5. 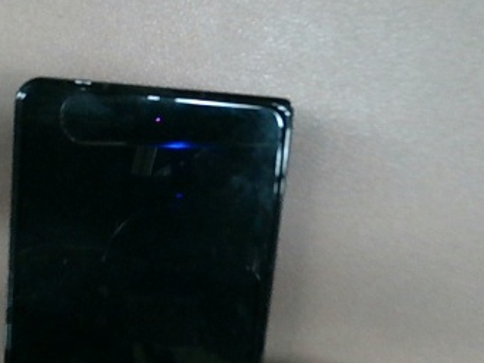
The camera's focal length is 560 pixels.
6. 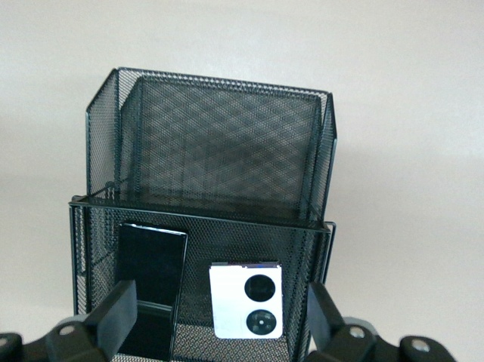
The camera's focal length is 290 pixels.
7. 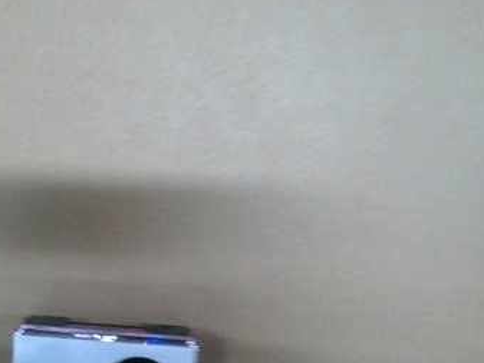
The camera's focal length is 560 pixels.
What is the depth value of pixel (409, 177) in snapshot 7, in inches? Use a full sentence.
The camera's distance to pixel (409, 177) in snapshot 7 comes out to 9.6 inches.
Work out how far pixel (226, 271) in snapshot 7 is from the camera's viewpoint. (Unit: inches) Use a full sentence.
The distance from the camera to pixel (226, 271) in snapshot 7 is 9.4 inches.
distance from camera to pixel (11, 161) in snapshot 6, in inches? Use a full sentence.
Pixel (11, 161) in snapshot 6 appears at a camera distance of 16.5 inches.
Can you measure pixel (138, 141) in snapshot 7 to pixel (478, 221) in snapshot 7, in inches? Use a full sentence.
The segment joining pixel (138, 141) in snapshot 7 and pixel (478, 221) in snapshot 7 has a length of 5.9 inches.
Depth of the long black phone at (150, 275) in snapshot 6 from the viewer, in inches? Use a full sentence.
The camera sees the long black phone at (150, 275) in snapshot 6 at a depth of 11.9 inches.
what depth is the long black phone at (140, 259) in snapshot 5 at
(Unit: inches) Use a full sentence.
In camera coordinates, the long black phone at (140, 259) in snapshot 5 has a depth of 5.3 inches.
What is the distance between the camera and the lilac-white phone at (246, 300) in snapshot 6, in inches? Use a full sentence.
The estimated depth of the lilac-white phone at (246, 300) in snapshot 6 from the camera is 11.9 inches.
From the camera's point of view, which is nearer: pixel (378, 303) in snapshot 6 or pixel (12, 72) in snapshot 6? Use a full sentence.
Checking pixel (378, 303) in snapshot 6 against pixel (12, 72) in snapshot 6, the one with less depth is pixel (12, 72) in snapshot 6.
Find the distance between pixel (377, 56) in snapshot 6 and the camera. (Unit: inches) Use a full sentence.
As far as I can tell, pixel (377, 56) in snapshot 6 is 15.1 inches from the camera.
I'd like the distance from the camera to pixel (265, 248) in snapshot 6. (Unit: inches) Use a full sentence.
The photo places pixel (265, 248) in snapshot 6 at a depth of 17.2 inches.
